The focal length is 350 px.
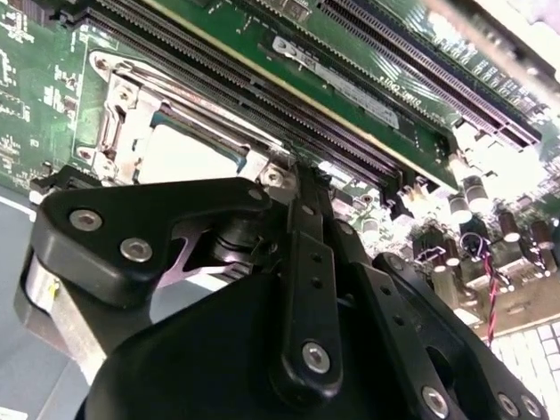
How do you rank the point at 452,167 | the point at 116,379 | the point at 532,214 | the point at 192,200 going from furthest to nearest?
the point at 532,214, the point at 452,167, the point at 192,200, the point at 116,379

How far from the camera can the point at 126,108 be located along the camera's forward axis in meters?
0.145

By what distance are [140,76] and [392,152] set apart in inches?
3.86

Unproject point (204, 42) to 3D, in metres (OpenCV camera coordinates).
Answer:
(-0.026, -0.057, 0.119)

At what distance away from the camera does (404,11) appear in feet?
0.349

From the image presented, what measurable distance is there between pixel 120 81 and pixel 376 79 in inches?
3.80

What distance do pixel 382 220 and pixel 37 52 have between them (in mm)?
166

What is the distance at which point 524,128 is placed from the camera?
118 mm

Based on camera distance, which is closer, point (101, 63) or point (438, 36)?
point (438, 36)

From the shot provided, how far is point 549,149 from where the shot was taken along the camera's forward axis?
0.436 ft

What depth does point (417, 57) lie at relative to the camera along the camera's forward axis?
10.5cm

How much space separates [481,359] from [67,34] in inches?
6.71

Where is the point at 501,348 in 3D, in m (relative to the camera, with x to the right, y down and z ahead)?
(0.104, 0.065, 0.165)

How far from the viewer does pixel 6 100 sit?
0.517 ft

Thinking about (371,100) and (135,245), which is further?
(371,100)

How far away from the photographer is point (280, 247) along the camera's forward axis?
9.9 centimetres

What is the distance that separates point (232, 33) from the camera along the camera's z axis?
0.313 feet

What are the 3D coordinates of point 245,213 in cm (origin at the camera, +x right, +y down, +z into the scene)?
(-1.0, 0.1, 10.4)

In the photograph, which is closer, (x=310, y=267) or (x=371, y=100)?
(x=310, y=267)

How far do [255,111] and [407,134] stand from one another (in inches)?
2.26

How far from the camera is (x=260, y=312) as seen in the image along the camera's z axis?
0.248 feet

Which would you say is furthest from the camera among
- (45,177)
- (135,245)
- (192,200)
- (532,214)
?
(45,177)
